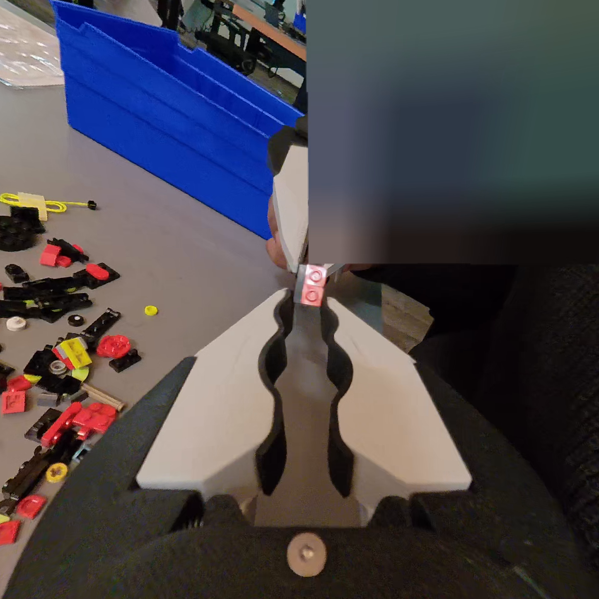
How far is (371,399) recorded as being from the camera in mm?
80

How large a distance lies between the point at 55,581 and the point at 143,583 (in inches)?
0.61

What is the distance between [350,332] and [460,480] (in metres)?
0.054

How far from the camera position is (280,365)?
0.106 metres

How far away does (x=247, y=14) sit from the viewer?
1.441m

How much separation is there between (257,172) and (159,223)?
111 millimetres

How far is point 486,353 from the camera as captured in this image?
0.257 metres

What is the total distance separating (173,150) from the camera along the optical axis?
370 millimetres

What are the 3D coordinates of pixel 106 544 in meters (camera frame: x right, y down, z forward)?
(-0.031, 0.040, 0.053)

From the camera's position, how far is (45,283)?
217 millimetres

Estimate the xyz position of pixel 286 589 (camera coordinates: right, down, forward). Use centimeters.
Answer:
(-0.2, 4.0, 4.3)

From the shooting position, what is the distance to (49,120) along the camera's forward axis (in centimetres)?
38.1

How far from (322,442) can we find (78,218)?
263 millimetres

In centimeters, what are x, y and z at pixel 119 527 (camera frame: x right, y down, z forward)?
(-3.0, 3.9, 5.5)

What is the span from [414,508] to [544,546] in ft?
0.068

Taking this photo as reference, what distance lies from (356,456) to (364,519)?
14.6 cm

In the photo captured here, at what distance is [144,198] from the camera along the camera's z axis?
1.154ft

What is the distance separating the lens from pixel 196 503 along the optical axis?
0.059m
